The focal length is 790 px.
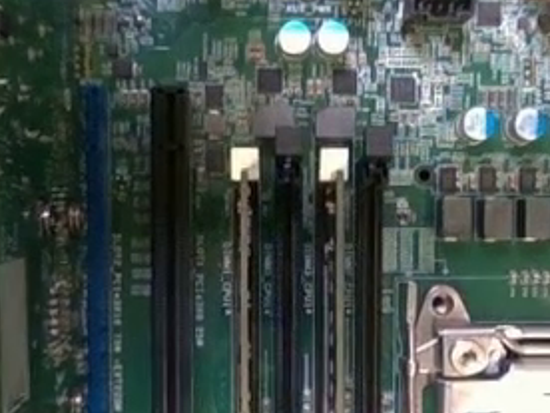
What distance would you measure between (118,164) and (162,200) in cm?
1.5

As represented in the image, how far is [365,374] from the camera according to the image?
0.19m

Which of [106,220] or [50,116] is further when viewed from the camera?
[106,220]

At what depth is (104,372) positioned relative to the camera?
0.634 feet

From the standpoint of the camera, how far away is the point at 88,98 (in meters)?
0.19

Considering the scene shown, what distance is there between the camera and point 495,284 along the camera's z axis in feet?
0.65

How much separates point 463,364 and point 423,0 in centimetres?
8.9

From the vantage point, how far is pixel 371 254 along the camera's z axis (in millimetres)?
195

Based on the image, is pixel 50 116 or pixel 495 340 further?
pixel 495 340

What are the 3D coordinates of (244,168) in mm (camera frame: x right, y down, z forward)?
(-7, -8, 177)

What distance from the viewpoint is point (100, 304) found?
7.62 inches

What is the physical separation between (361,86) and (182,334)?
0.08m

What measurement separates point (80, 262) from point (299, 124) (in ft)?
0.21

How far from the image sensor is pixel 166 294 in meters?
0.19

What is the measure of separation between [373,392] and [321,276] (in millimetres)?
32

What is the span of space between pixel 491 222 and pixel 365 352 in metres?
0.04

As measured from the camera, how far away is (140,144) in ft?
0.65

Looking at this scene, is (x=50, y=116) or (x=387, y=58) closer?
(x=50, y=116)

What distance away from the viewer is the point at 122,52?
0.647 ft

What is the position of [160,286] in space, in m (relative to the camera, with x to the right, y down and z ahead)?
(-0.028, 0.020, 0.194)

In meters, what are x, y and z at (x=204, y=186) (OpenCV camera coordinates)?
(-0.018, -0.005, 0.196)
